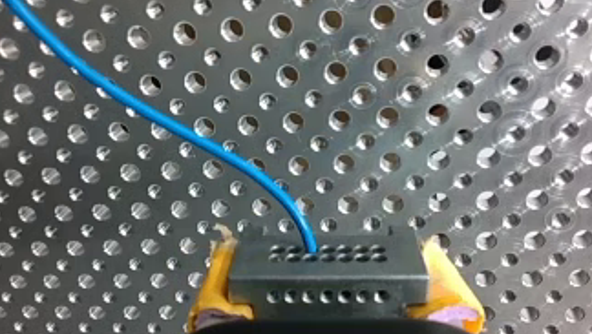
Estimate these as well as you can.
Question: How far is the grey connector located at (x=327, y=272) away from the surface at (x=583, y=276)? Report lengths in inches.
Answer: Around 6.9 in.

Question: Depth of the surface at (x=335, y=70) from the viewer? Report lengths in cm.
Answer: Around 22.8 cm.

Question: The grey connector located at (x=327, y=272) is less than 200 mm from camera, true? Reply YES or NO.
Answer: YES.

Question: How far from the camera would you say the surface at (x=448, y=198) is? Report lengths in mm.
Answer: Around 238 mm.

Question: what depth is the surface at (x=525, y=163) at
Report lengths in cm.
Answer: Around 22.5 cm.

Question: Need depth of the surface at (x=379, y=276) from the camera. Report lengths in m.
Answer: Around 0.117 m.

